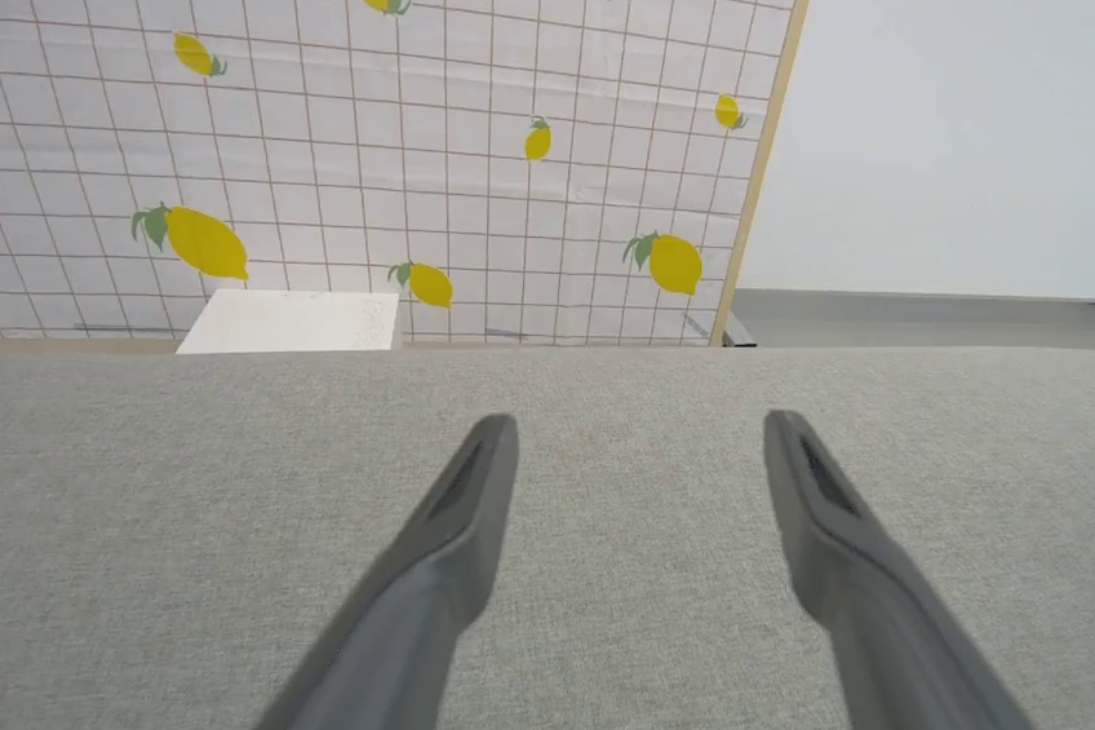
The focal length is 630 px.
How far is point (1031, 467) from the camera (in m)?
0.33
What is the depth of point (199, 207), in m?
0.71
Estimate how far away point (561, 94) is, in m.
0.72
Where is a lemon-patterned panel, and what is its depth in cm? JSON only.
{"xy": [284, 125], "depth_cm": 67.6}
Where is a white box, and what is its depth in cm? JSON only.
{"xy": [293, 322], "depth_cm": 73.9}
